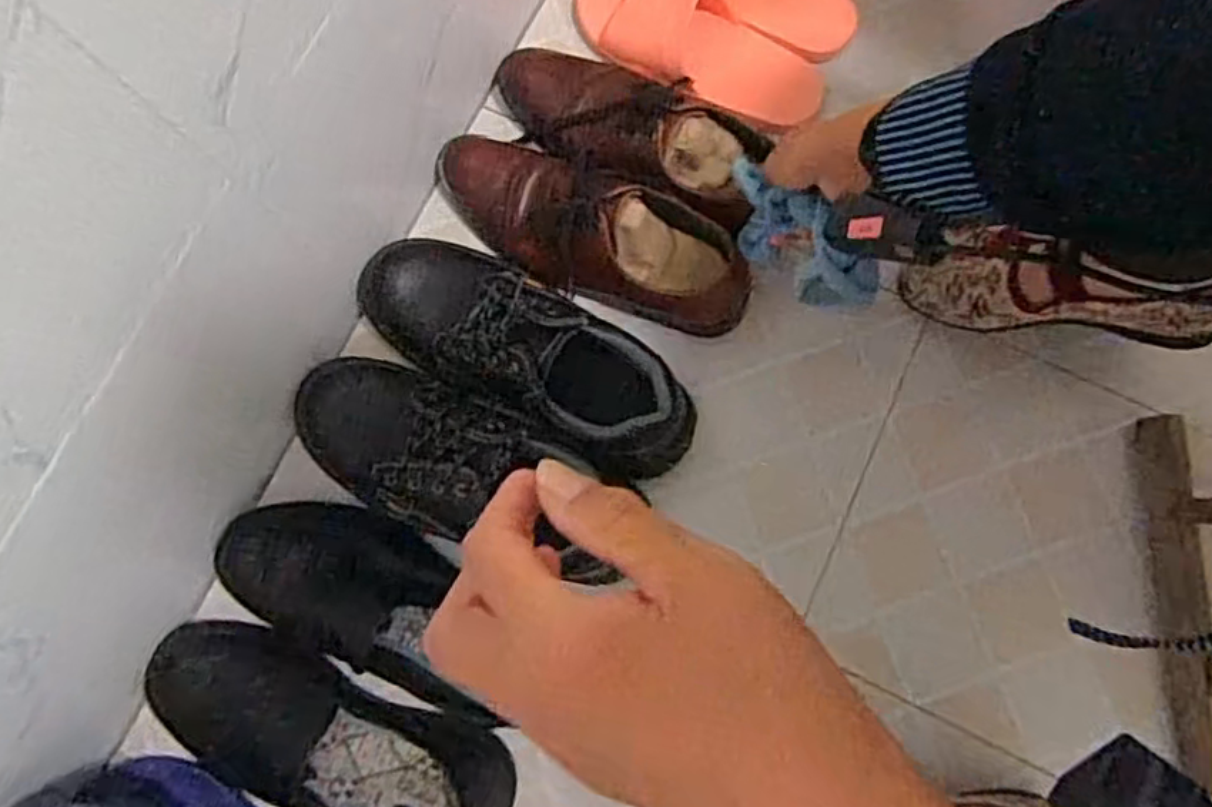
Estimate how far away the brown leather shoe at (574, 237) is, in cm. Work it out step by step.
Edges: (436, 178), (752, 290)
Physical span across the view ≈ 27.6 cm
Span in pixels = √((752 - 436)² + (290 - 178)²) = 335 px
Focal length ≈ 900 px
Distance = focal length × physical span / span in pixels = 900 × 27.6 / 335 = 74.1 cm
